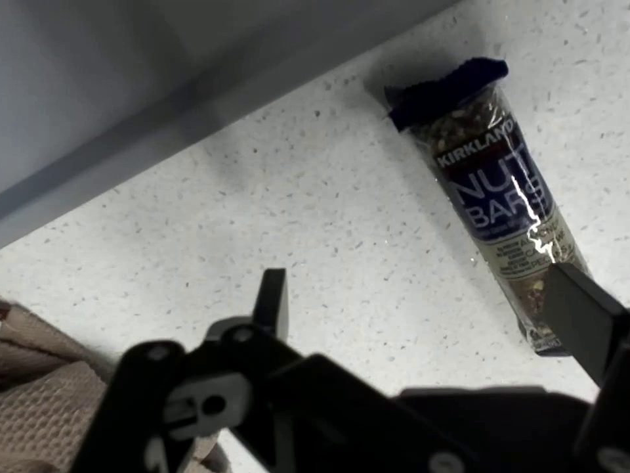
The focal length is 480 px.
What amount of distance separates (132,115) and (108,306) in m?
0.11

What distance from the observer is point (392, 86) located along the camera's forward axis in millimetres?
188

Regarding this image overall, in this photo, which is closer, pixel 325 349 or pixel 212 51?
pixel 212 51

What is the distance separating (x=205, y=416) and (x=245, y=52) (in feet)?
0.45

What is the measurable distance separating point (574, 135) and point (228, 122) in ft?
0.45

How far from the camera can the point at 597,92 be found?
18.1cm

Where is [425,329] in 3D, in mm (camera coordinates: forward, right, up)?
(248, 57, -48)

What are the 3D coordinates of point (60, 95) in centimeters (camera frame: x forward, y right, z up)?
(20.2, -10.6, 5.9)

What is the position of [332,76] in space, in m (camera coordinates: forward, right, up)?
(0.189, 0.007, 0.064)

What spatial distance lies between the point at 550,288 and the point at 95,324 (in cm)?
23.2

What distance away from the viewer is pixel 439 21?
0.574 feet

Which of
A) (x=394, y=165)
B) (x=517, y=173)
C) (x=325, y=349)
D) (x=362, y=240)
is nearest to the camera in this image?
(x=517, y=173)

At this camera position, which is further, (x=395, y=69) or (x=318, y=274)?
(x=318, y=274)

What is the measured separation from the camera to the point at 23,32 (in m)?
0.19

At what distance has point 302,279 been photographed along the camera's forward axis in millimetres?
240

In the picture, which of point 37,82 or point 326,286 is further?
point 326,286

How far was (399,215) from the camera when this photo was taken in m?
0.22

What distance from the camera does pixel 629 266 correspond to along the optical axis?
0.22 meters

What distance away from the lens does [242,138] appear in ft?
0.68

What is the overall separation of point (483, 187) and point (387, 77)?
5.7 centimetres

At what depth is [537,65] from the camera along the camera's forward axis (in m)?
0.18

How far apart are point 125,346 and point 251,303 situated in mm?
83

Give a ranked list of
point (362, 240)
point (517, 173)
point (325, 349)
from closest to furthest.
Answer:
1. point (517, 173)
2. point (362, 240)
3. point (325, 349)
